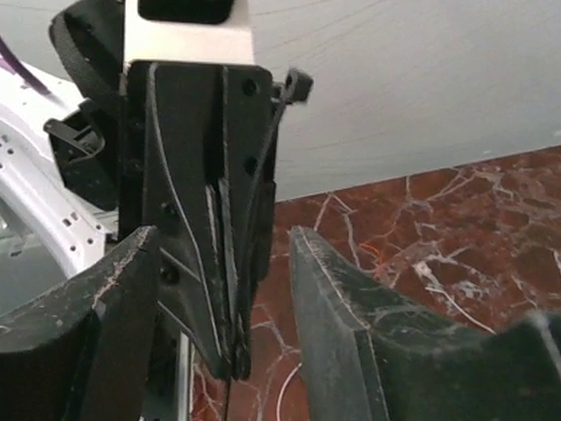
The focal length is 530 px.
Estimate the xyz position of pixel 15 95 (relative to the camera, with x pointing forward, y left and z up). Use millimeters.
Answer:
(379, 204, 88)

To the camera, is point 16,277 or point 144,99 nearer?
point 144,99

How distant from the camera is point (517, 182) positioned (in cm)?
75.6

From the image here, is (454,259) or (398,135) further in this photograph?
(398,135)

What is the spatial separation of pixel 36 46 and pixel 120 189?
0.589 metres

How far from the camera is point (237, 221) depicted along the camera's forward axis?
20.0cm

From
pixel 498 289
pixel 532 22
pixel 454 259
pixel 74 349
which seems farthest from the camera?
pixel 532 22

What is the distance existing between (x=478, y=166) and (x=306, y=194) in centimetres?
26.6

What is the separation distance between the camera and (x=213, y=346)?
179 millimetres

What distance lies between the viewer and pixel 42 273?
2.527ft

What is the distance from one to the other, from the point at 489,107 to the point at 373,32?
9.08 inches

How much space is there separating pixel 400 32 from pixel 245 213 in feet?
1.999

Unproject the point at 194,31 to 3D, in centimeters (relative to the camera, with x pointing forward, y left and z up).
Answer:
(22.1, 3.8, 7.8)

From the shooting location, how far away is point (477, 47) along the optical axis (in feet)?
2.491

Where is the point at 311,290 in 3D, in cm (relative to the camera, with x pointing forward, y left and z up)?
(10.0, -0.6, -1.5)

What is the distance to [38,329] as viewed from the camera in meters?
0.071

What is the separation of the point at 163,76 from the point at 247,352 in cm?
11.0

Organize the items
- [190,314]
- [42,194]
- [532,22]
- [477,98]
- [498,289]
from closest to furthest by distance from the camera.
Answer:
[190,314]
[42,194]
[498,289]
[532,22]
[477,98]

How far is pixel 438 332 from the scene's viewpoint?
0.248 feet

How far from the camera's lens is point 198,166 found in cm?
20.5

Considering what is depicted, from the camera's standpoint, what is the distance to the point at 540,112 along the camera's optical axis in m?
0.838

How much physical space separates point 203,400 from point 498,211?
44.4 centimetres

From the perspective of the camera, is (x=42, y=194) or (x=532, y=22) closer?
(x=42, y=194)
